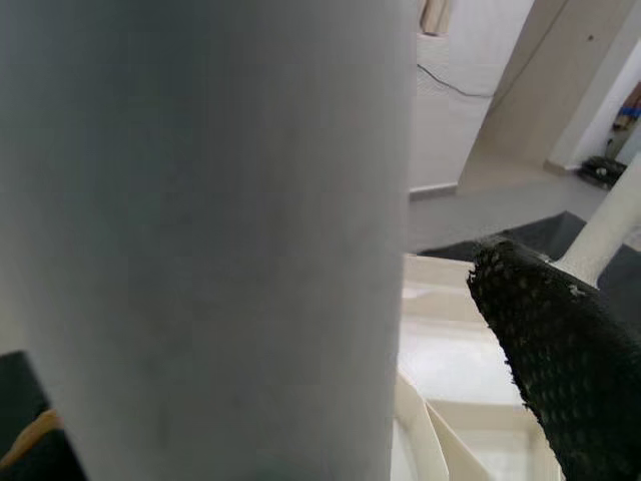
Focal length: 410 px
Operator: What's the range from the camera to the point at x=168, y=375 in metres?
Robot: 0.051 metres.
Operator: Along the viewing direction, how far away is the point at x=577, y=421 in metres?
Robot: 0.065 metres.
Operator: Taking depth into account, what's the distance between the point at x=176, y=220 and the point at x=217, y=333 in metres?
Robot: 0.015 metres.
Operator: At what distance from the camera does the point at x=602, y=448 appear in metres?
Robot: 0.062 metres.
